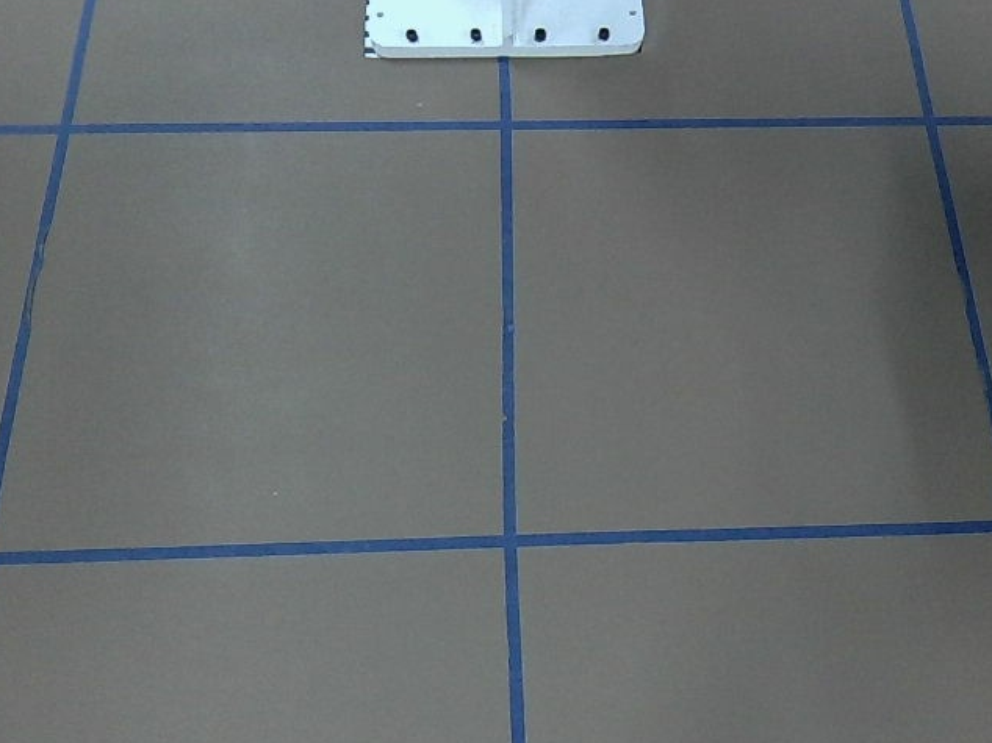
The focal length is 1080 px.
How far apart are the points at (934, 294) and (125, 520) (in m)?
0.696
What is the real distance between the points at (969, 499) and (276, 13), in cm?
77.9
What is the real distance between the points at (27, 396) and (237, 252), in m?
0.203
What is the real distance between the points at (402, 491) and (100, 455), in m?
0.238
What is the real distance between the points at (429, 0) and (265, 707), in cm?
66.3
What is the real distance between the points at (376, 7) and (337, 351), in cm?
36.5
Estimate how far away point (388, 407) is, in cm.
87.8
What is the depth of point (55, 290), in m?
0.910
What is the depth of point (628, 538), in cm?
84.2
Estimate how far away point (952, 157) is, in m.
1.013
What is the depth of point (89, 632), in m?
0.792
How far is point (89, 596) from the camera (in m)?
0.804
